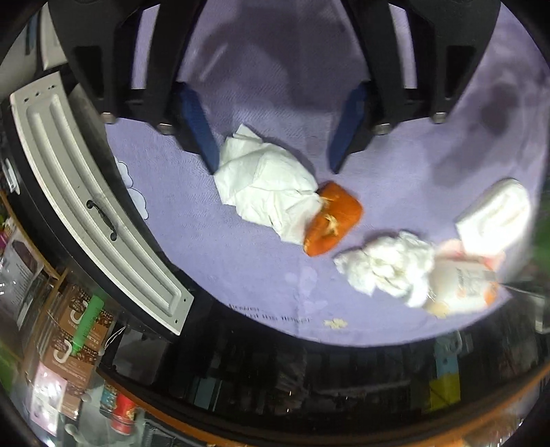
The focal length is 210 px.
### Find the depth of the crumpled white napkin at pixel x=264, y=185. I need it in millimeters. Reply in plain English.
The crumpled white napkin at pixel x=264, y=185 lies at roughly 125 millimeters from the camera.

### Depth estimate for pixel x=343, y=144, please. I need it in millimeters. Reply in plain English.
Seen from the camera, pixel x=343, y=144 lies at a depth of 92 millimeters.

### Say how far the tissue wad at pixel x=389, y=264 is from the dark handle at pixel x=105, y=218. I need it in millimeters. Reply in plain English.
A straight line from the tissue wad at pixel x=389, y=264 to the dark handle at pixel x=105, y=218 would be 487 millimeters long.

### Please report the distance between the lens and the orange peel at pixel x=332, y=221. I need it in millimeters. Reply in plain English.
The distance from the camera to the orange peel at pixel x=332, y=221 is 138 millimeters.

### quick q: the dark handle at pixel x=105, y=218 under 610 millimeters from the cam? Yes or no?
Yes

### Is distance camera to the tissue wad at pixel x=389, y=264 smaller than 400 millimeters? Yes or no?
Yes

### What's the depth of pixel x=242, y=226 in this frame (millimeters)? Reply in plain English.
From where the picture was taken, pixel x=242, y=226 is about 185 millimeters away.

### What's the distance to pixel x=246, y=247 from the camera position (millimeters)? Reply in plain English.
The z-distance from the camera to pixel x=246, y=247 is 202 millimeters.

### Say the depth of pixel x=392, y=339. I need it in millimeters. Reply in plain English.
The distance from the camera to pixel x=392, y=339 is 337 millimeters.

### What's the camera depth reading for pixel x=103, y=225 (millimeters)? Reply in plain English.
Pixel x=103, y=225 is at a depth of 347 millimeters.

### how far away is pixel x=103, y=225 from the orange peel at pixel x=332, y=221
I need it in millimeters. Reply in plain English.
A straight line from the orange peel at pixel x=332, y=221 to pixel x=103, y=225 would be 458 millimeters long.

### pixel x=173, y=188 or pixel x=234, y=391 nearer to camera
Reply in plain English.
Between pixel x=173, y=188 and pixel x=234, y=391, the one closer to the camera is pixel x=173, y=188.

